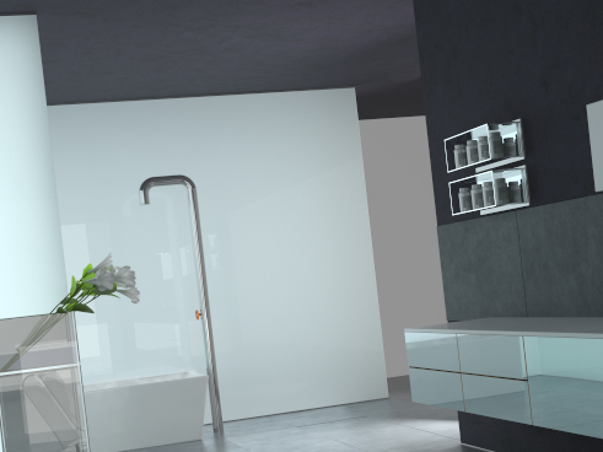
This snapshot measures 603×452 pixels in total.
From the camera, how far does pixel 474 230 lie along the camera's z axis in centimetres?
853

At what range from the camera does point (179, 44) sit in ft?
33.0

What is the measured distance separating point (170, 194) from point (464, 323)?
544 centimetres

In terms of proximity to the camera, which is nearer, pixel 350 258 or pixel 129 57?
pixel 129 57

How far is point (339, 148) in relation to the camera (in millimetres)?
13139

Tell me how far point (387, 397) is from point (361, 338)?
787 millimetres

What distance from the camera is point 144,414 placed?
11045 mm

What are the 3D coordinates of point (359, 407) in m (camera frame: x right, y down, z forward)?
(0.67, 2.10, 12.50)

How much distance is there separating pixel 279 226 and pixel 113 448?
339 cm

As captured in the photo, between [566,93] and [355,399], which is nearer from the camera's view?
[566,93]

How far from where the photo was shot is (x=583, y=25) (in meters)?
6.88

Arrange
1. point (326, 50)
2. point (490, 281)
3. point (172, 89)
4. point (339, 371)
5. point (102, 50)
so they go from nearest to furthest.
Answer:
1. point (490, 281)
2. point (102, 50)
3. point (326, 50)
4. point (172, 89)
5. point (339, 371)

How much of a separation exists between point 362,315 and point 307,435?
8.77ft

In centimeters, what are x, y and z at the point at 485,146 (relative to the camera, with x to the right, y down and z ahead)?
(132, -56, 789)

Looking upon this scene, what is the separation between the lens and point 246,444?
10539mm

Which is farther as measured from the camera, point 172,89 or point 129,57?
point 172,89

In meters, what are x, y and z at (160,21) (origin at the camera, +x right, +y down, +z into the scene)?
(-1.17, -1.68, 9.14)

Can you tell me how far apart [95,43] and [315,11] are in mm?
1947

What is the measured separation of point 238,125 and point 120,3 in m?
4.44

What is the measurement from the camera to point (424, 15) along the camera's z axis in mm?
9157

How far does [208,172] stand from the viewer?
12658 mm

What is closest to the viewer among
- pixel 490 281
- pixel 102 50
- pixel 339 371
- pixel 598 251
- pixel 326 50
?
pixel 598 251

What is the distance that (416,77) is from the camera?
43.2 ft
